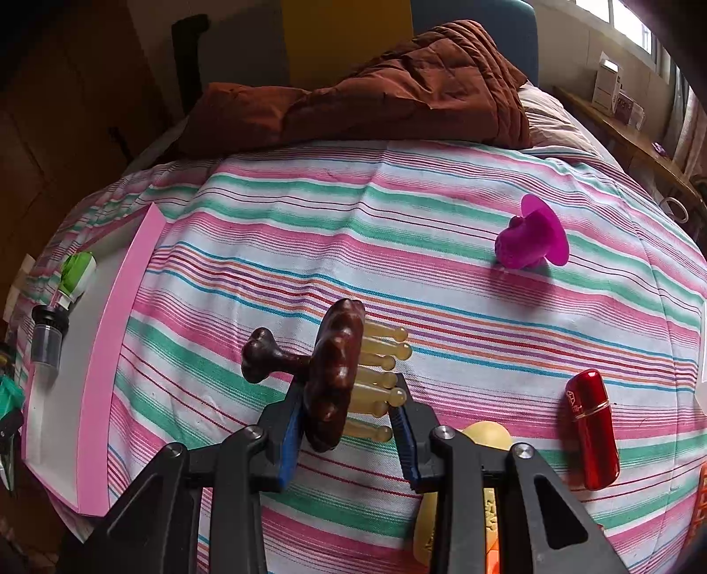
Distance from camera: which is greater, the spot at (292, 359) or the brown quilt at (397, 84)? The brown quilt at (397, 84)
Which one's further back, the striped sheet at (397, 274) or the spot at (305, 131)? The spot at (305, 131)
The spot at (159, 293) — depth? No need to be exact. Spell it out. One hundred seventy-six millimetres
